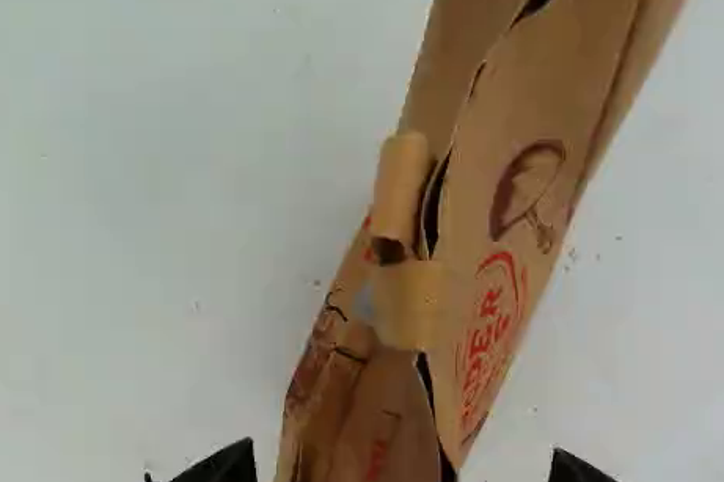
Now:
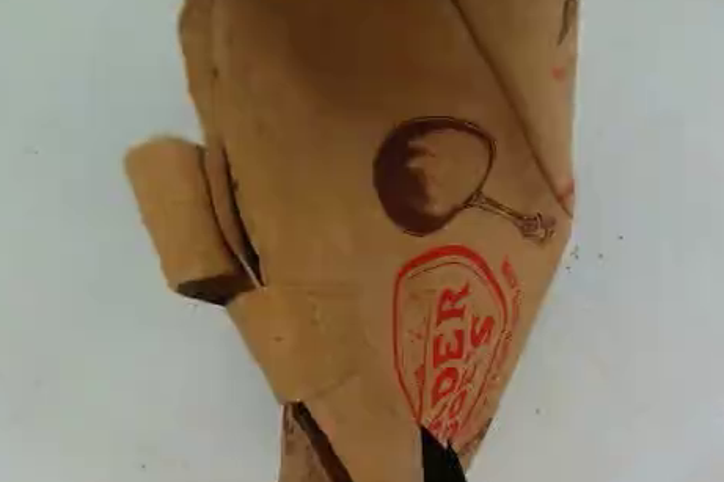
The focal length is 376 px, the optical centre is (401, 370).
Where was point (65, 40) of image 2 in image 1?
[63, 37]
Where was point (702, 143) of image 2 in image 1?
[699, 145]
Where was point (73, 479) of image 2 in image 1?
[70, 476]
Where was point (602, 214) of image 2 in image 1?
[599, 214]
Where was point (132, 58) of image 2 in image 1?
[131, 56]
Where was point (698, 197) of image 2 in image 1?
[694, 198]
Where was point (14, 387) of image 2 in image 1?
[12, 384]
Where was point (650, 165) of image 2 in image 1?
[647, 166]
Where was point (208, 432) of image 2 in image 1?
[205, 430]
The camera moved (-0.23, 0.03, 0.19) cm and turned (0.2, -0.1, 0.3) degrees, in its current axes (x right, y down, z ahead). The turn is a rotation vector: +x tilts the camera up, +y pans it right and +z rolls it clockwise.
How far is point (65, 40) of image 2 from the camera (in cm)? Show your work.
Match in image 1: (63, 37)
Lens distortion: too large to triangulate
Estimated depth ≈ 36.0 cm
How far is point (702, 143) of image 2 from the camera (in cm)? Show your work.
Match in image 1: (699, 145)
Lens distortion: small
Without the rotation = (699, 145) rotated by (-0.2, 0.1, -0.3) degrees = (698, 145)
Parallax in x = 698 − 702 = -4 px, too small to triangulate
Estimated depth ≈ 37.6 cm
